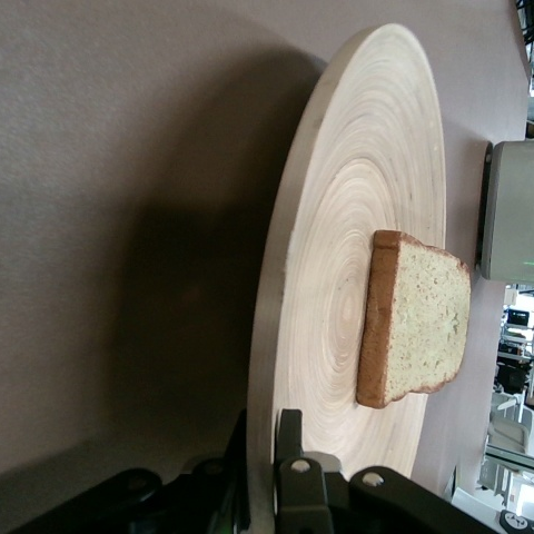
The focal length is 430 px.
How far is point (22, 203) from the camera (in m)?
0.11
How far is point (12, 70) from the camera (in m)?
0.11
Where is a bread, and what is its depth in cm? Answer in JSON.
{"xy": [418, 317], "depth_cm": 29.9}
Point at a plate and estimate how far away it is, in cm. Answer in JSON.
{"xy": [352, 200], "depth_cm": 23.1}
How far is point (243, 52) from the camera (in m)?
0.18
